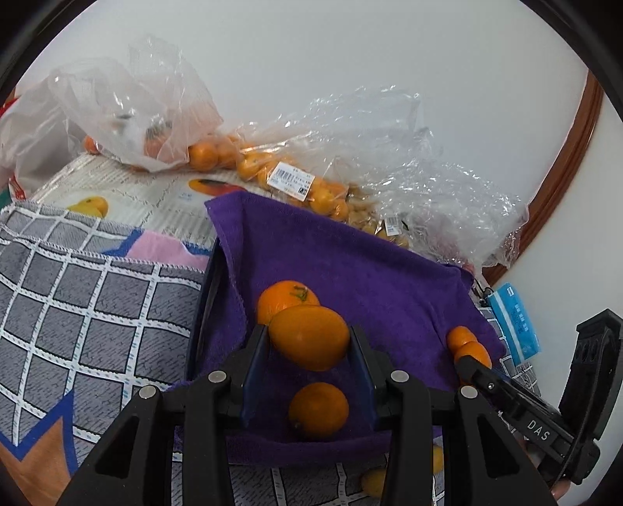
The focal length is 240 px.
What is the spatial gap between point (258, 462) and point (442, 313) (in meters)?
0.270

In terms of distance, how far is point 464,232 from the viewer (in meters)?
0.315

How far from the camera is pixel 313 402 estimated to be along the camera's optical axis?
0.372 ft

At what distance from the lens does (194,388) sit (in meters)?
0.066

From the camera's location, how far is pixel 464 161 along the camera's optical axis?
1.239ft

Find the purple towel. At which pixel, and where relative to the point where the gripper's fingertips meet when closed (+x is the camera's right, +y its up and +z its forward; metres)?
(350,264), offset (0.047, 0.041, 0.129)

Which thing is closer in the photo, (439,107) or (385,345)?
(385,345)

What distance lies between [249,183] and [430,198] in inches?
10.28

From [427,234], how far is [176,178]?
360 millimetres

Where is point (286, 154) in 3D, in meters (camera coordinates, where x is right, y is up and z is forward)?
(-0.028, 0.156, 0.294)

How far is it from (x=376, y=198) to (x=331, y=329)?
269mm

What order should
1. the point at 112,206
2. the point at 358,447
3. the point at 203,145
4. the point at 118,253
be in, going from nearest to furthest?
the point at 358,447 < the point at 118,253 < the point at 112,206 < the point at 203,145

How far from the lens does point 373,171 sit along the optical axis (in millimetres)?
326

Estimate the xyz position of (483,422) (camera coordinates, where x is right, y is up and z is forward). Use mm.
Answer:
(56, -48, 49)

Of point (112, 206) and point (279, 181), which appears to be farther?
point (279, 181)

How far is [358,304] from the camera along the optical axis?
0.221 meters

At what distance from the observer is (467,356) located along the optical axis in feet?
0.511

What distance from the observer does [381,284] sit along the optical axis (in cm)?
26.2
